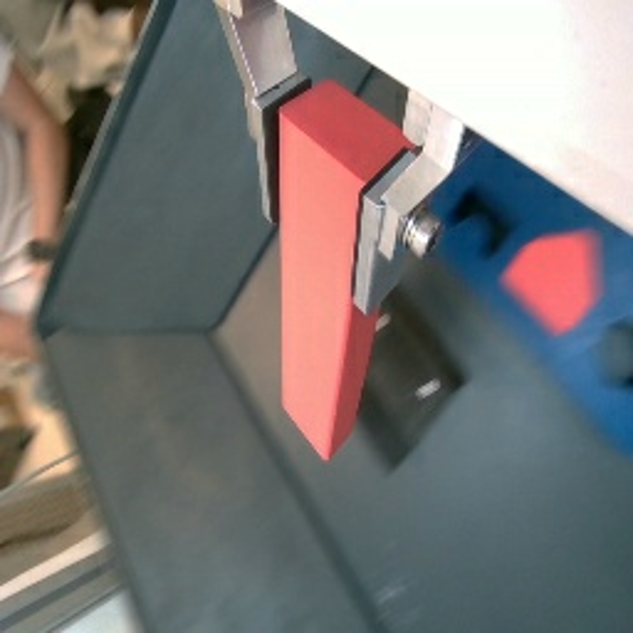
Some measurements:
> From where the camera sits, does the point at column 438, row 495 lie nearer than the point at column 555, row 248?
nope
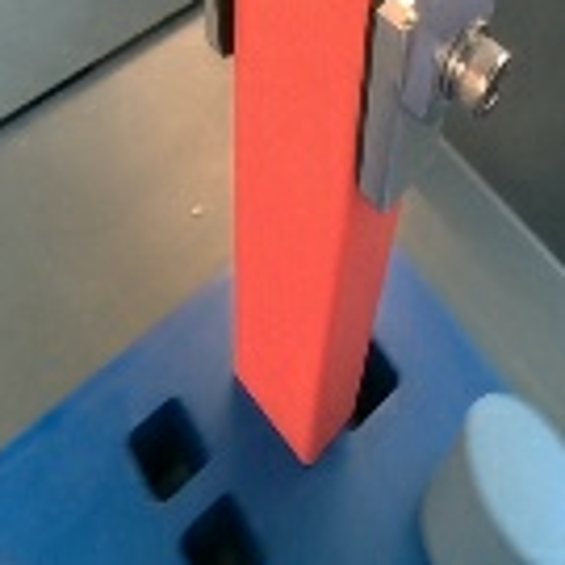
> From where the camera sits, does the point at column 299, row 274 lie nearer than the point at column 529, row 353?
yep
